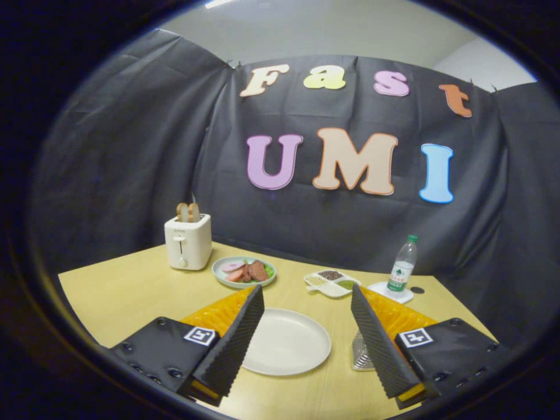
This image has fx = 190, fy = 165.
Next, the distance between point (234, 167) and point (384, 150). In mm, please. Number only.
729
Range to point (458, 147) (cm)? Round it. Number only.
55
